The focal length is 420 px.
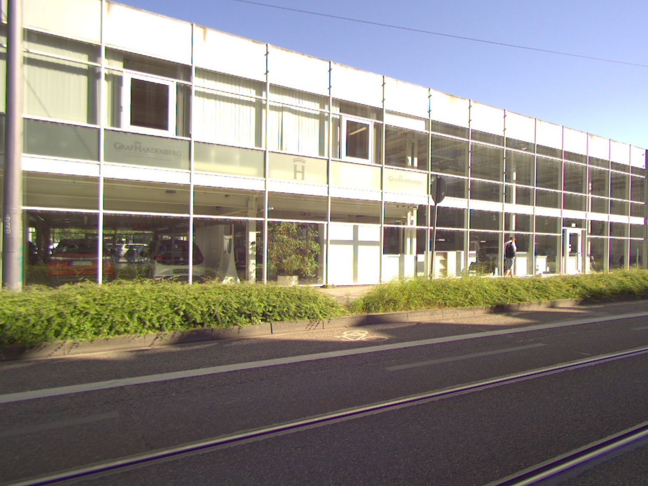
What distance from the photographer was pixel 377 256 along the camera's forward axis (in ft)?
48.4

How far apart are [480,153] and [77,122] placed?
20734 mm

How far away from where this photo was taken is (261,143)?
12479mm

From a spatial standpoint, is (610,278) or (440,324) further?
(610,278)

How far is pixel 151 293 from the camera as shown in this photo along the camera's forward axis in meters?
6.68

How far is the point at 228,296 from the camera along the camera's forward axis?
7132 millimetres

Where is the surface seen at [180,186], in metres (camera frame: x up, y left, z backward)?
(1.60, 4.20, -12.41)

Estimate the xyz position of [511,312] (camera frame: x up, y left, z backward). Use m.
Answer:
(-1.47, -4.10, -9.22)

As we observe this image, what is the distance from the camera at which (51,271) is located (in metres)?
9.90

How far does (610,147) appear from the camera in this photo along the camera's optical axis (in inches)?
893

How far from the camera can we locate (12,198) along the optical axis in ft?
30.0

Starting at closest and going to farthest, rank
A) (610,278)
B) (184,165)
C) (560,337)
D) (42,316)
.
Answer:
(42,316), (560,337), (184,165), (610,278)

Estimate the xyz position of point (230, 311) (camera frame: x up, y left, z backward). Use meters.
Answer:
(-1.12, 1.58, -7.15)

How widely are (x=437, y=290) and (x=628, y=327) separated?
3537 mm

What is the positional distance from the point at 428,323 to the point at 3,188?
9135 millimetres

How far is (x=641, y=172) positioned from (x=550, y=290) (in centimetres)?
1850

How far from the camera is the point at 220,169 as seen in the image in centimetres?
1188

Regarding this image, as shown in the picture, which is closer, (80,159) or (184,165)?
(80,159)

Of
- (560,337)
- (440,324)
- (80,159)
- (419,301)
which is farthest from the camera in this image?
(80,159)

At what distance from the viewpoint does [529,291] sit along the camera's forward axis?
11.2 meters

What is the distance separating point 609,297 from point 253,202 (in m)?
11.1

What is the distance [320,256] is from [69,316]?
355 inches

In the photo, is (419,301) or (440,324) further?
(419,301)
